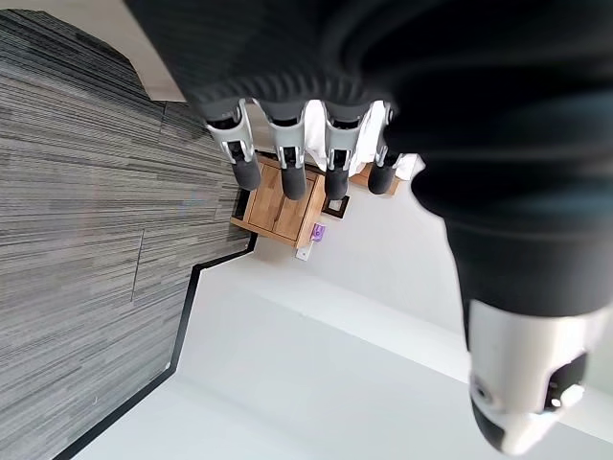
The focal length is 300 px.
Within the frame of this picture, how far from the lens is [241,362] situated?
4.840 ft

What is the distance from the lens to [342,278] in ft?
5.889

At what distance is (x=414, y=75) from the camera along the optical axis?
2.52 inches

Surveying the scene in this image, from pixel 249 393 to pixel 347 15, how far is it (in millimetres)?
1654

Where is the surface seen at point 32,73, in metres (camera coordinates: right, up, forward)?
(-0.612, 0.380, 0.645)

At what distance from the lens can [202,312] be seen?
1.493 metres

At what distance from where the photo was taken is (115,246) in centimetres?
101.2

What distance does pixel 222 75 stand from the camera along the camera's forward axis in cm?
8.2

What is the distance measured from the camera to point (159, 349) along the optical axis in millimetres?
1447

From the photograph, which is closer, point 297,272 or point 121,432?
point 121,432

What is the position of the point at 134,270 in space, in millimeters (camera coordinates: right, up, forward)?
(-665, -87, 1122)

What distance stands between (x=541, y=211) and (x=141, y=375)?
1672 millimetres

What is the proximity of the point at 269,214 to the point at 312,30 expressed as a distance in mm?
1503

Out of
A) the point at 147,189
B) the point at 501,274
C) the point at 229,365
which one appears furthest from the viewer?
the point at 229,365

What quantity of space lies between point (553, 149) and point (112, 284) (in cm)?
125.5

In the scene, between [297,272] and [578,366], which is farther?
[297,272]

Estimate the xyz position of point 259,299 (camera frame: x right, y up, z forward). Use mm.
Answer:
(-255, -246, 1415)

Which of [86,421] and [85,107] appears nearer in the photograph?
[85,107]

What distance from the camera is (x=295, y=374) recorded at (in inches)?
55.73

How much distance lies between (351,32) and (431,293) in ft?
5.855

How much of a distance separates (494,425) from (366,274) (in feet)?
5.516

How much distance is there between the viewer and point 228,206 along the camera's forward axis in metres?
1.550

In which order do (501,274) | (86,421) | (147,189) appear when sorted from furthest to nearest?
(86,421)
(147,189)
(501,274)
